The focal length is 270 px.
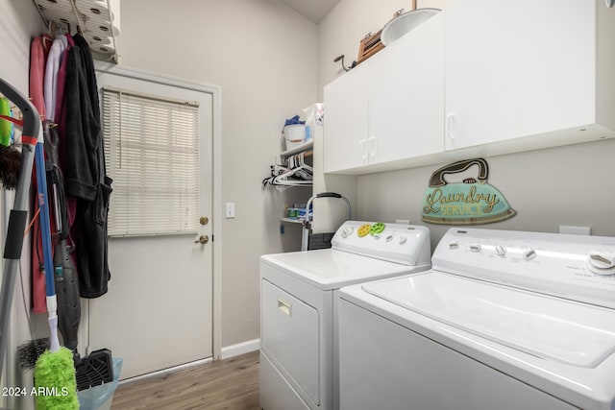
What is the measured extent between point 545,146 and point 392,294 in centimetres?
91

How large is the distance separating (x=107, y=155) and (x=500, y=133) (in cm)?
227

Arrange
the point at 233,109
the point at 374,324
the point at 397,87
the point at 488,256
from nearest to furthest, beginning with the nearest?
the point at 374,324, the point at 488,256, the point at 397,87, the point at 233,109

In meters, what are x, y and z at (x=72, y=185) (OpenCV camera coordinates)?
(-1.22, -0.10, 1.43)

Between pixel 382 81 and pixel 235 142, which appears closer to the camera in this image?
pixel 382 81

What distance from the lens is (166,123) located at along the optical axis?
2084 mm

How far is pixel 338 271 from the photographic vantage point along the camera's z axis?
1290mm

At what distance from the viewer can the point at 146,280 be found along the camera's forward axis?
6.57 ft

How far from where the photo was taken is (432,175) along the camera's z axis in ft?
5.41

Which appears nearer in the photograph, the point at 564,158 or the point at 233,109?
the point at 564,158

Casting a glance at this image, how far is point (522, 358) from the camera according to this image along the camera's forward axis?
21.8 inches

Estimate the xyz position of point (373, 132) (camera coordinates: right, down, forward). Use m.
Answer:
(0.38, -0.42, 1.59)

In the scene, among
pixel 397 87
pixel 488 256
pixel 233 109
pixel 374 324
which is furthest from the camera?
pixel 233 109

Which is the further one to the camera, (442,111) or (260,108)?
(260,108)

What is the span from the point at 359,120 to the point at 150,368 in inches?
90.0

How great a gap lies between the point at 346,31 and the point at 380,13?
42cm

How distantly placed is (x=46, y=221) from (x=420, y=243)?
158 cm

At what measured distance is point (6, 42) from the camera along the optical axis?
108cm

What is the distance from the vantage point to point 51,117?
1.44m

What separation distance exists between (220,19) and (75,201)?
5.86ft

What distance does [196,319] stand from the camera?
2.18m

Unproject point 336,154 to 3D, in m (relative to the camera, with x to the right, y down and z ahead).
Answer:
(0.20, -0.35, 1.89)

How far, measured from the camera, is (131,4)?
76.2 inches
